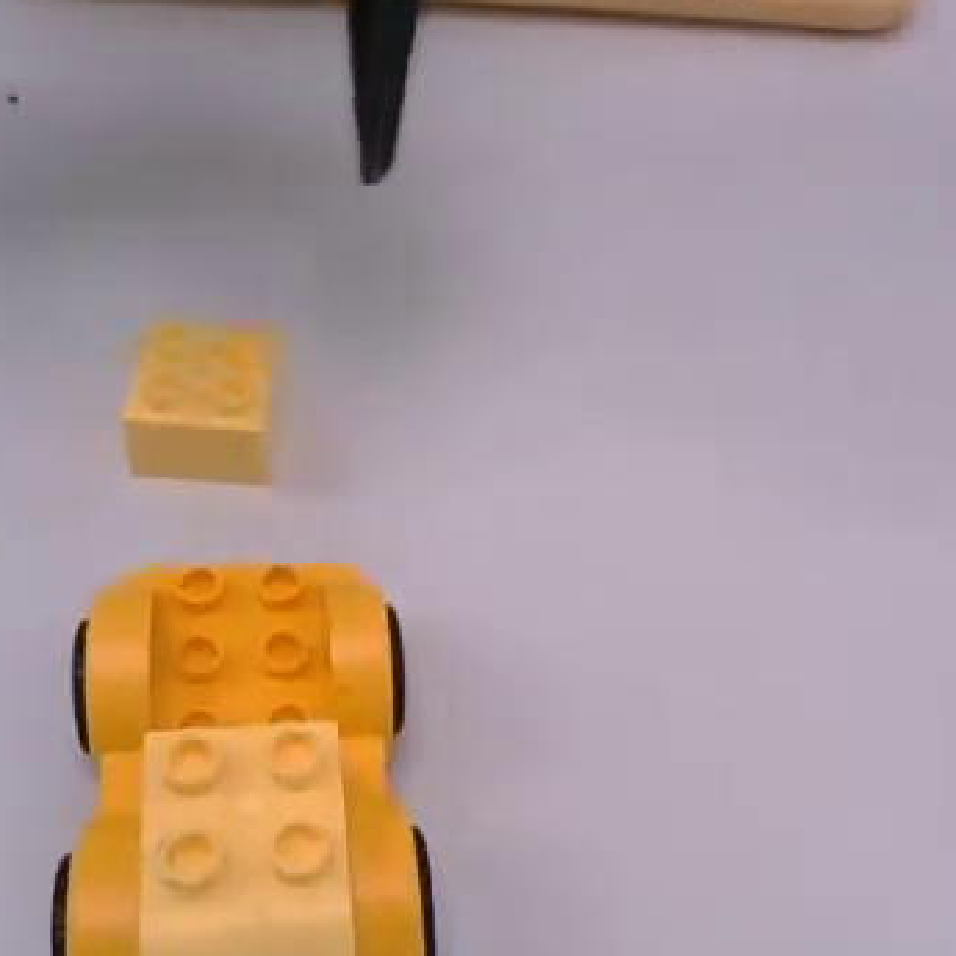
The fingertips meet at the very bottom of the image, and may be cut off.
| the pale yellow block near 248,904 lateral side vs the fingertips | left |
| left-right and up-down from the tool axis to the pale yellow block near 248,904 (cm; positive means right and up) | (-3.1, -4.5) |
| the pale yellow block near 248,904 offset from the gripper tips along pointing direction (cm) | 5.3 |
